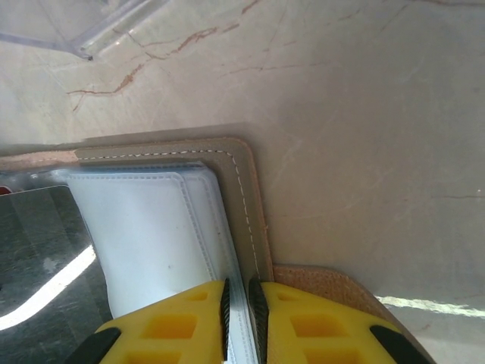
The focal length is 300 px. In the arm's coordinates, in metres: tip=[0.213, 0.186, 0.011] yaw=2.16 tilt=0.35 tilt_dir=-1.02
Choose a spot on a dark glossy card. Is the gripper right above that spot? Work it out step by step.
Dark glossy card: pixel (37, 265)
Spot straight below the gripper: (243, 295)
Offset right in the picture ≈ -0.077 m
Offset up in the picture ≈ -0.002 m
Picture right, in the arm's axes = (cos(yaw), sin(yaw)) = (cos(2.16), sin(2.16)) = (-0.556, 0.831)
Picture up, in the arm's axes = (-sin(yaw), cos(yaw)) = (-0.831, -0.556)
Move = offset right × picture right + offset up × picture up = -0.077 × (-0.556, 0.831) + (-0.002) × (-0.831, -0.556) = (0.044, -0.063) m
Goal = tip + move = (0.213, 0.186) + (0.044, -0.063) = (0.257, 0.123) m
Length of the move = √(0.044² + (-0.063)²) = 0.077 m
Lined up (within 0.02 m)? 0.077 ≥ 0.02, so no
